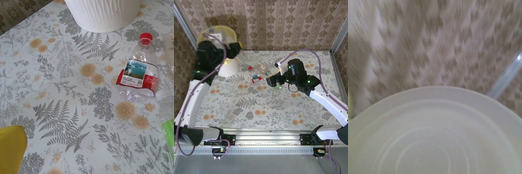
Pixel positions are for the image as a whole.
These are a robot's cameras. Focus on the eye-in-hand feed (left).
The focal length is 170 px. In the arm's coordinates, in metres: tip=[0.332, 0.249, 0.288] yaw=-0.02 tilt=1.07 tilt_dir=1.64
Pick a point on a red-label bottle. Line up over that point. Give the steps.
Red-label bottle: pixel (136, 73)
Spot straight below the gripper: (135, 173)
Offset right in the picture ≈ 0.024 m
Offset up in the picture ≈ 0.186 m
Picture right, in the arm's axes = (cos(yaw), sin(yaw)) = (cos(-0.02), sin(-0.02)) = (1.000, -0.020)
Picture up, in the arm's axes = (-sin(yaw), cos(yaw)) = (0.020, 1.000)
Move = offset right * picture right + offset up * picture up = 0.024 * (1.000, -0.020) + 0.186 * (0.020, 1.000) = (0.028, 0.186) m
Goal = tip + move = (0.332, 0.249) + (0.028, 0.186) = (0.360, 0.435) m
Length of the move = sqrt(0.028^2 + 0.186^2) = 0.188 m
Lined up before moving (within 0.02 m)? 0.188 >= 0.02, so no
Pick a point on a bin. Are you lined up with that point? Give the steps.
Bin: pixel (99, 1)
Spot straight below the gripper: (135, 173)
Offset right in the picture ≈ -0.044 m
Offset up in the picture ≈ 0.347 m
Picture right, in the arm's axes = (cos(yaw), sin(yaw)) = (cos(-0.02), sin(-0.02)) = (1.000, -0.020)
Picture up, in the arm's axes = (-sin(yaw), cos(yaw)) = (0.020, 1.000)
Move = offset right * picture right + offset up * picture up = -0.044 * (1.000, -0.020) + 0.347 * (0.020, 1.000) = (-0.037, 0.348) m
Goal = tip + move = (0.332, 0.249) + (-0.037, 0.348) = (0.295, 0.597) m
Length of the move = sqrt((-0.037)^2 + 0.348^2) = 0.350 m
Lined up (within 0.02 m)? 0.350 >= 0.02, so no
